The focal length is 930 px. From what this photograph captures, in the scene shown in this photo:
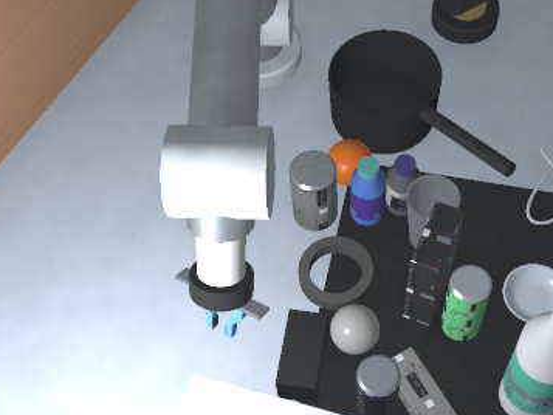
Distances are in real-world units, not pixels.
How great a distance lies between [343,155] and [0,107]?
519 mm

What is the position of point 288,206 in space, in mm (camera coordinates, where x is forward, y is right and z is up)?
(1395, 19, 1)

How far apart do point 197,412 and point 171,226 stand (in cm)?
32.6

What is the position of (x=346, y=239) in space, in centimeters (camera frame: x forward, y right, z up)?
(133.2, 10.0, -4.6)

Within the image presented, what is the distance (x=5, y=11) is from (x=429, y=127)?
2.120ft

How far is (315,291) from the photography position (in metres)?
1.294

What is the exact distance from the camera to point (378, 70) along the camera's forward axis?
1509 millimetres

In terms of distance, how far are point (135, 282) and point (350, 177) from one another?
1.131ft

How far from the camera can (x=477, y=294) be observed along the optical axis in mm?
1155

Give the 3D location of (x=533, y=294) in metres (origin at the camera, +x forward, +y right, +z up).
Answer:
(1.290, 0.359, -0.122)

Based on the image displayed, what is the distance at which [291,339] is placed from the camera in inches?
48.06

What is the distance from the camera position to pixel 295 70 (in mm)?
1513

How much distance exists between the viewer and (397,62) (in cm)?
148.7

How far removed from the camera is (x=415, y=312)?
126.0 centimetres

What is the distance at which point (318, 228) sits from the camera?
1360 mm

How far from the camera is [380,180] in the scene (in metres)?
1.290
